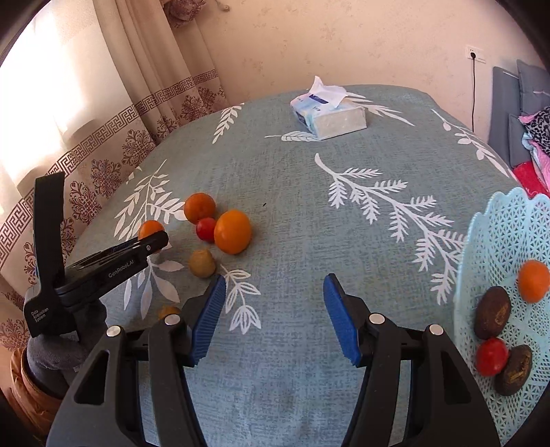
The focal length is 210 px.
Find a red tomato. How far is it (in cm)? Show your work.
Pixel: (205, 225)
Opposite edges: (204, 240), (206, 217)
Size in the image = sqrt((206 - 204)**2 + (240 - 217)**2) = 23 px
True size ~ 2.5 cm
Distance from the camera = focal length * true size / size in the image = 210 * 2.5 / 23 = 22.8 cm
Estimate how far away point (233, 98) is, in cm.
101.2
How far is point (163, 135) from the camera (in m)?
0.597
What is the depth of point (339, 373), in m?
0.111
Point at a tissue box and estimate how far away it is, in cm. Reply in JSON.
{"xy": [325, 120], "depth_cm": 28.2}
